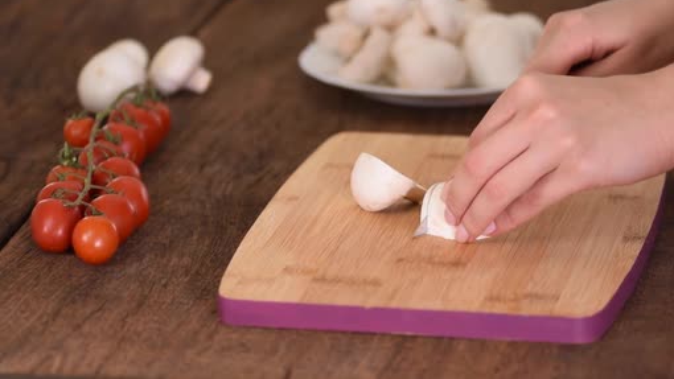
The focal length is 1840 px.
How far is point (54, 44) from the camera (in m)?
1.59
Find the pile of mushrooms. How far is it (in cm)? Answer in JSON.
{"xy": [426, 37], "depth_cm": 142.0}
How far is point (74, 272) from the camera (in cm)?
117.8
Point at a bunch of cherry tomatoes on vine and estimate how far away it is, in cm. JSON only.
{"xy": [101, 178], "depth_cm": 125.3}
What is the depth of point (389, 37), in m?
1.45
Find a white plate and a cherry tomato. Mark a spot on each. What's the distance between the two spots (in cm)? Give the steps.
White plate: pixel (382, 93), depth ≈ 140.5 cm
Cherry tomato: pixel (53, 225), depth ≈ 118.9 cm
Offset across the image ≈ 23.1 cm
Depth offset = 140.5 − 118.9 = 21.6 cm
Total distance = √(offset across the image² + depth offset²) = √(23.1² + 21.6²) = 31.6 cm
